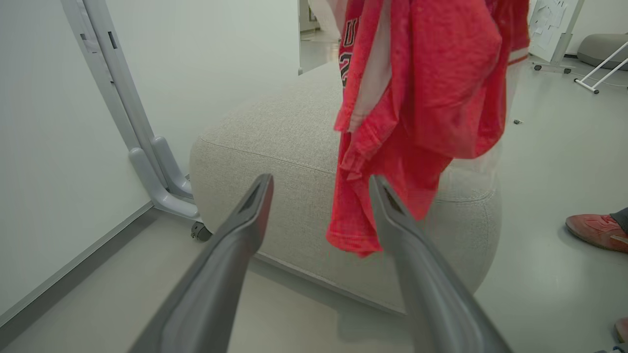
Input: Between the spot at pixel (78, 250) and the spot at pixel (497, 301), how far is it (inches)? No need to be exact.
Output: 36 in.
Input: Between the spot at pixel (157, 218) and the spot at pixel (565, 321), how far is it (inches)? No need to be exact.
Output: 40 in.
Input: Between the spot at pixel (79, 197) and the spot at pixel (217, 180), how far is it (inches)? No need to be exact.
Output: 14 in.
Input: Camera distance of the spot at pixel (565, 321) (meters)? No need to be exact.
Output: 0.44 m.
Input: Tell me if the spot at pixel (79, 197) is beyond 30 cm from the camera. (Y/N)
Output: Y.
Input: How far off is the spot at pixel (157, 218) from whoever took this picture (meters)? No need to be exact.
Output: 0.71 m.
